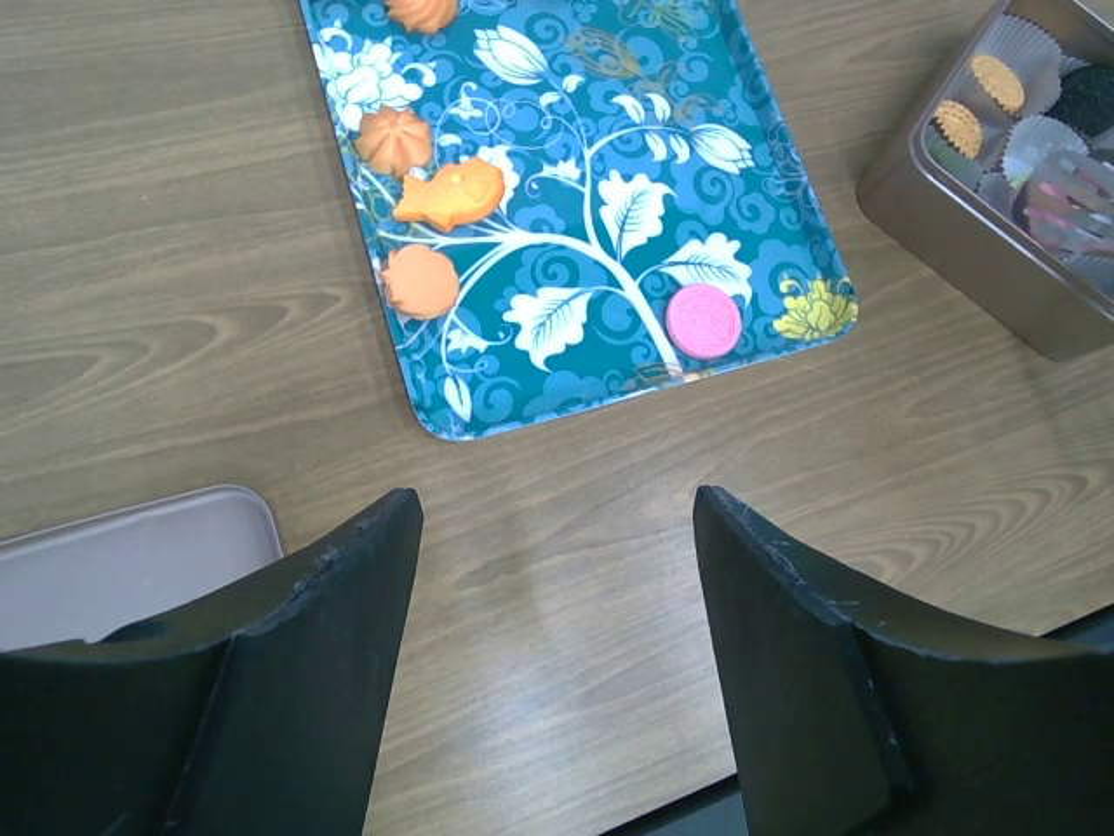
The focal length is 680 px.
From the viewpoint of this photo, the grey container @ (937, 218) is 16in away.
